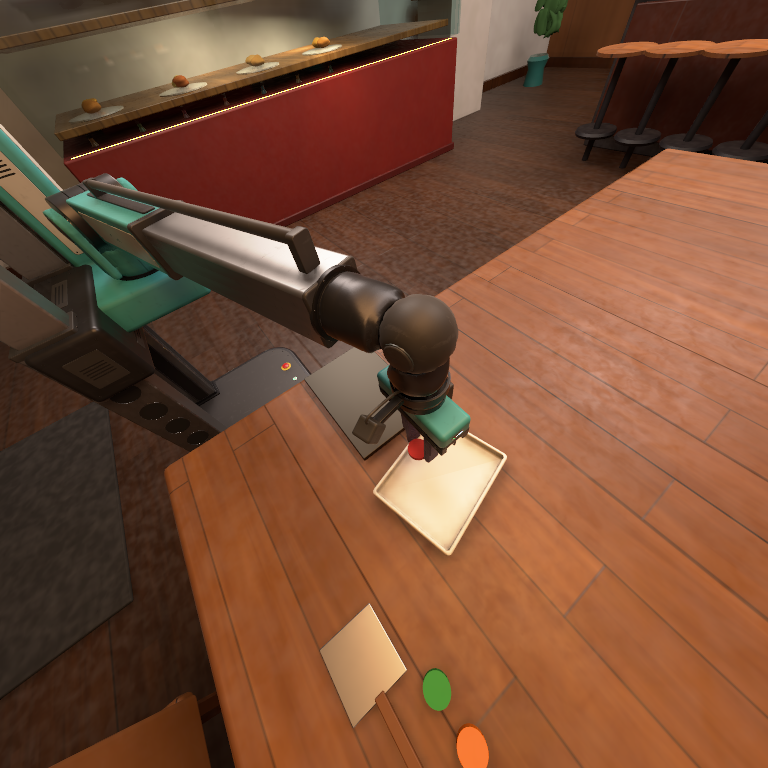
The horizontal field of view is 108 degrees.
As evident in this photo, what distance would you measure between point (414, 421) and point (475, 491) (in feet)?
0.752

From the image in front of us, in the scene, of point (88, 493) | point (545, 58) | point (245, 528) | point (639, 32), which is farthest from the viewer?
point (545, 58)

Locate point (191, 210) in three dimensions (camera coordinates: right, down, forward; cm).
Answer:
(-24.1, -21.8, 34.8)

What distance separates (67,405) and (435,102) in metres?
4.242

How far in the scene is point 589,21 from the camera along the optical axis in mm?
4483

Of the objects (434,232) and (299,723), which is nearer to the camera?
(299,723)

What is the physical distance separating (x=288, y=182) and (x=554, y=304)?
286.3cm

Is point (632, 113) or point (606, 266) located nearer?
point (606, 266)

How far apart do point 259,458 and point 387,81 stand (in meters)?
3.605

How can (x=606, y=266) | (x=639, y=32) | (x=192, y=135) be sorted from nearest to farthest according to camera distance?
(x=606, y=266), (x=192, y=135), (x=639, y=32)

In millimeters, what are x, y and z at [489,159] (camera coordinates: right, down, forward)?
(1184, -2520, 3117)

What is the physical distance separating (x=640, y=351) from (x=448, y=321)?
25.11 inches

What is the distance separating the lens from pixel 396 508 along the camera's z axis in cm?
48.8

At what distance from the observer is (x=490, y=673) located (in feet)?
1.201

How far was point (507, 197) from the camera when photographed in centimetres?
257.7

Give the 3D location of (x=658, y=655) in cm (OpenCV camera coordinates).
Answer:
(35.2, 34.8, 35.6)

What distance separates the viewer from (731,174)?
0.968 m

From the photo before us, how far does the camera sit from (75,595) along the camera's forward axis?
1.139 meters

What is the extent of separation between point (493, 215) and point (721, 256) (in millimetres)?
2027

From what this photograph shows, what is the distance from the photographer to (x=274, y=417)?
638mm

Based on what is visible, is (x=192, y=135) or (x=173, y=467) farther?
(x=192, y=135)

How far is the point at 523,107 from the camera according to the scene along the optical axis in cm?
400.0

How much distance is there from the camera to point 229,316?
2.094m
